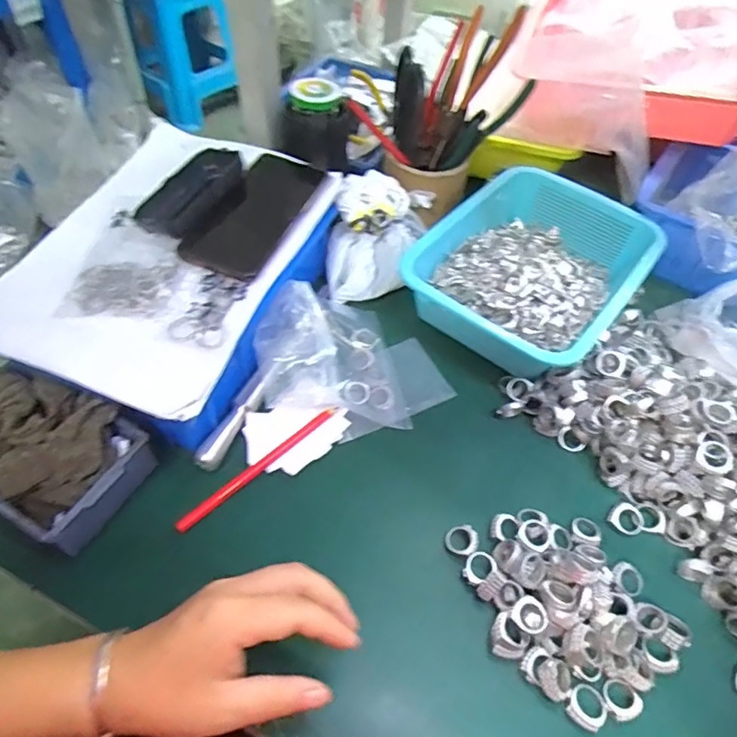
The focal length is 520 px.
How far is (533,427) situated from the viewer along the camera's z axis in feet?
1.578

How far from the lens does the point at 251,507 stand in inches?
17.22

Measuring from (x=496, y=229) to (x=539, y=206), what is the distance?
0.213 ft

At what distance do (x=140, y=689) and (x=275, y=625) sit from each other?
0.069m

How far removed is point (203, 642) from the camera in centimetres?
25.8

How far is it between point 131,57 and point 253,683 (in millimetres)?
1828

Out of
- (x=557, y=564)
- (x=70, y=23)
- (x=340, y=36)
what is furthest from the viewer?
(x=340, y=36)

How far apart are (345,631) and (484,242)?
1.321 ft

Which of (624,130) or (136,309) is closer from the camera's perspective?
(136,309)

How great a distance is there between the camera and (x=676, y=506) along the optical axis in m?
0.416

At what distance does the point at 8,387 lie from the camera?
0.398 meters

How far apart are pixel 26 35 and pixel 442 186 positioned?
5.205 feet

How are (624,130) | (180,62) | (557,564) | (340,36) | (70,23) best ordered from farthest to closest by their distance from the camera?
(340,36)
(180,62)
(70,23)
(624,130)
(557,564)

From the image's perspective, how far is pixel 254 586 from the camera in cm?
28.9

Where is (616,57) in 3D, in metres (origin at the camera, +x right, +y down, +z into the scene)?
(0.289, -0.362, 0.605)

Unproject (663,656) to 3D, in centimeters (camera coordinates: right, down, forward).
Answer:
(20.5, 20.0, 36.1)

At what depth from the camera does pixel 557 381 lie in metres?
0.478

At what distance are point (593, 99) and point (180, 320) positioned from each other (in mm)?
468

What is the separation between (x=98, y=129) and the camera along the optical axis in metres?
1.540

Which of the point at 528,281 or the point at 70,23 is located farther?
the point at 70,23

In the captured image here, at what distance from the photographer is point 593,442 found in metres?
0.457

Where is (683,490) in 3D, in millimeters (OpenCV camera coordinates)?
(250, 97, 413)

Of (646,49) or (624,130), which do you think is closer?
(624,130)
